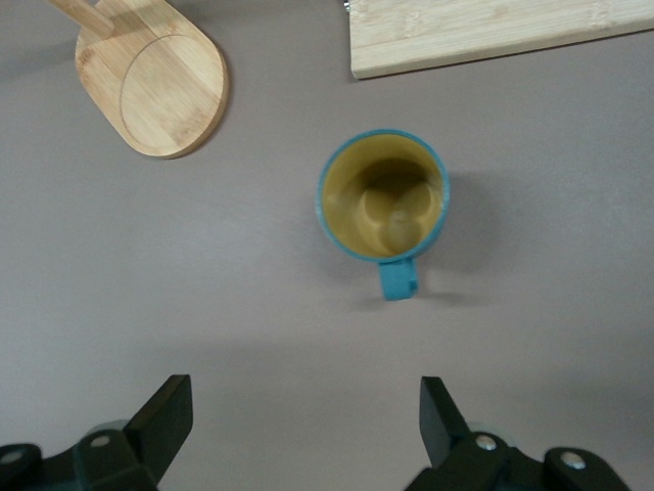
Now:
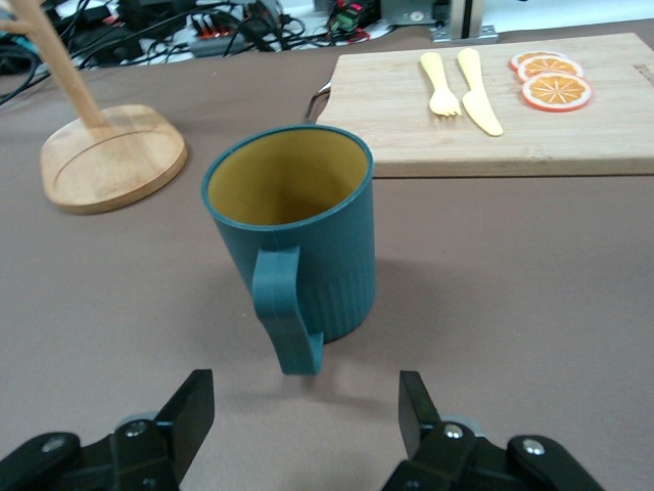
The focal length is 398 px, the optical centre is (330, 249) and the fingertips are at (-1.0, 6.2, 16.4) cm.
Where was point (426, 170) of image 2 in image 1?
[478, 55]
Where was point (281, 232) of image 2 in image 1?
[395, 258]
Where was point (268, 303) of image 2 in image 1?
[392, 292]
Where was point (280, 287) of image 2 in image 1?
[400, 287]
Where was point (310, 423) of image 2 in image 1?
[414, 313]
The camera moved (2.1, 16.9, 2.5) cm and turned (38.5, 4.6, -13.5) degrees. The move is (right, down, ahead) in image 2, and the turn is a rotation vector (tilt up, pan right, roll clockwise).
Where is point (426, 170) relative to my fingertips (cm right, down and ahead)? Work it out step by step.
Same point in image 1: (478, 55)
Lens distortion: small
Without the rotation = (478, 55) rotated by (-38.5, -4.6, 13.5) degrees = (442, 369)
Shift in y = 369 - 170 = 199 px
Pixels from centre = 369 - 249 = 120 px
Depth = (focal length × move down - pixels from centre × move ahead) / shift = (398 × 16.9 - 120 × 2.5) / 199 = (6726.2 - 300) / 199 = 6426.2 / 199 = 32.3 cm
Right of the camera = (x - centre x) × depth / focal length = (426 - 330) × 32.3 / 398 = 7.8 cm
Down from the camera = (y - centre y) × depth / focal length = (170 - 249) × 32.3 / 398 = -6.4 cm
Offset = (right, down, depth) - fingertips = (7.8, -6.4, 32.3) - (-1.0, 6.2, 16.4) = (8.8, -12.6, 15.9) cm
Between the fingers? no
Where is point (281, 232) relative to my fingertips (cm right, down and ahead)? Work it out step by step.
Same point in image 1: (395, 258)
Lens distortion: small
Without the rotation = (395, 258) rotated by (-38.5, -4.6, 13.5) degrees = (332, 594)
Shift in y = 594 - 232 = 362 px
Pixels from centre = 594 - 249 = 345 px
Depth = (focal length × move down - pixels from centre × move ahead) / shift = (398 × 16.9 - 345 × 2.5) / 362 = (6726.2 - 862.5) / 362 = 5863.7 / 362 = 16.2 cm
Right of the camera = (x - centre x) × depth / focal length = (281 - 330) × 16.2 / 398 = -2.0 cm
Down from the camera = (y - centre y) × depth / focal length = (232 - 249) × 16.2 / 398 = -0.7 cm
Offset = (right, down, depth) - fingertips = (-2.0, -0.7, 16.2) - (-1.0, 6.2, 16.4) = (-1.0, -6.9, -0.2) cm
Between the fingers? no
